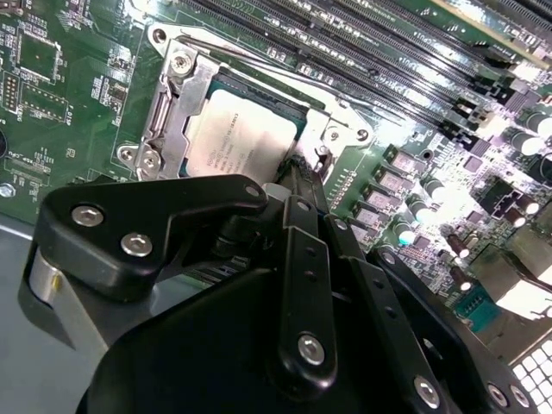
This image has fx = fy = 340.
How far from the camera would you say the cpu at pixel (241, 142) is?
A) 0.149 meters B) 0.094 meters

A

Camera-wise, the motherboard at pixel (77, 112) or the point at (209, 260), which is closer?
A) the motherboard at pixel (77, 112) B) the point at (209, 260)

B

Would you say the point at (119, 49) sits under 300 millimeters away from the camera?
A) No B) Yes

B

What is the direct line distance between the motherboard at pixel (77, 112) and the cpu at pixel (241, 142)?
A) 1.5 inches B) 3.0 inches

B

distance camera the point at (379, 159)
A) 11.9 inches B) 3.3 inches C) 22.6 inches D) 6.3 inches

D

